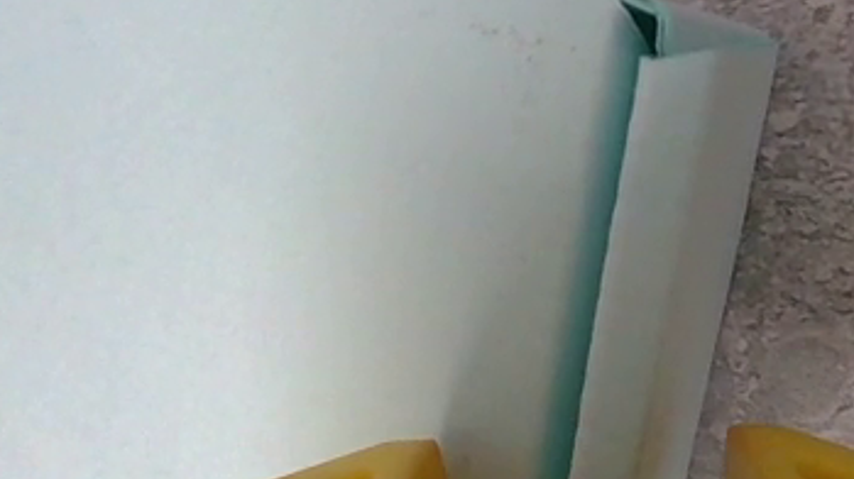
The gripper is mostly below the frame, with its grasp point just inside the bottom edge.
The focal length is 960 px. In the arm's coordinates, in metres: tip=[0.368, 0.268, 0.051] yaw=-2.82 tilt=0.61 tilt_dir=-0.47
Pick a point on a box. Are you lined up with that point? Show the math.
Box: at (155, 186)
Going straight down, the gripper lands at: (584, 477)
Error right in the image ≈ -0.051 m
Error up in the image ≈ 0.028 m
Image right, in the arm's axes = (cos(yaw), sin(yaw)) = (cos(-2.82), sin(-2.82)) = (-0.949, -0.316)
Image up, in the arm's axes = (-sin(yaw), cos(yaw)) = (0.316, -0.949)
Move = error right × image right + error up × image up = -0.051 × (-0.949, -0.316) + 0.028 × (0.316, -0.949) = (0.057, -0.010) m
Goal = tip + move = (0.368, 0.268) + (0.057, -0.010) = (0.425, 0.258) m
Distance to move = √(0.057² + (-0.010)²) = 0.058 m
Lined up (within 0.02 m)? 0.058 ≥ 0.02, so no
